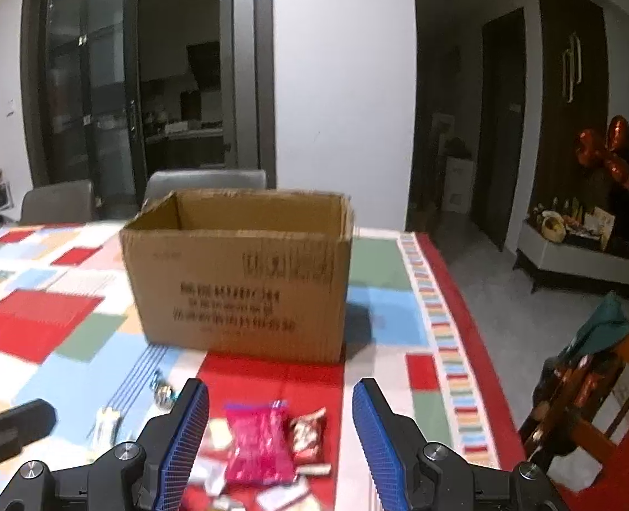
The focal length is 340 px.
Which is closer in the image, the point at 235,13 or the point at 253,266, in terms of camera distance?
the point at 253,266

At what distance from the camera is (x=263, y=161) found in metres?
1.469

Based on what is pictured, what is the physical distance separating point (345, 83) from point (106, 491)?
58.16 inches

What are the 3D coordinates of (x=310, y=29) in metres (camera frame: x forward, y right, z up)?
(1.202, 0.009, 0.952)

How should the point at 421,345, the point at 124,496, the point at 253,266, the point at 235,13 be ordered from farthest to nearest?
the point at 235,13 > the point at 421,345 > the point at 253,266 > the point at 124,496

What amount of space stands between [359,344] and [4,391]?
449mm

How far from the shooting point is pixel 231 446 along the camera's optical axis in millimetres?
250

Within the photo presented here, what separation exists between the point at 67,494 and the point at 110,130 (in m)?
1.966

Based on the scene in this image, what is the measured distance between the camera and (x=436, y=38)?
3.032 m

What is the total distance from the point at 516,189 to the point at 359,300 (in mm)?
2525

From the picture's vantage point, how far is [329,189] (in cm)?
150.0

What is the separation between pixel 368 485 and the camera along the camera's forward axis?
22.6 cm

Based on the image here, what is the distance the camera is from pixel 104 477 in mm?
56

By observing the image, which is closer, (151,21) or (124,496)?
(124,496)

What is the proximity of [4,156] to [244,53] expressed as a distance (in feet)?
5.532

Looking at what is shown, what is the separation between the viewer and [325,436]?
27.1 centimetres

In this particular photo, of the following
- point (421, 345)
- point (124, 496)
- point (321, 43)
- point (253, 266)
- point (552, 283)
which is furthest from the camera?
point (552, 283)

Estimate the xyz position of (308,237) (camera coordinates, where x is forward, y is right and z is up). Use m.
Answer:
(0.290, -0.005, 0.015)

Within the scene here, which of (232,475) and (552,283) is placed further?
(552,283)

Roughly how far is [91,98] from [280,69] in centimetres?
109.0

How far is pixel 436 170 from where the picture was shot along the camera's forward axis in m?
3.483

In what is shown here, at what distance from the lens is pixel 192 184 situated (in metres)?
0.844

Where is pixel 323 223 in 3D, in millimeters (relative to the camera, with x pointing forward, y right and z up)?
(435, 12, 41)
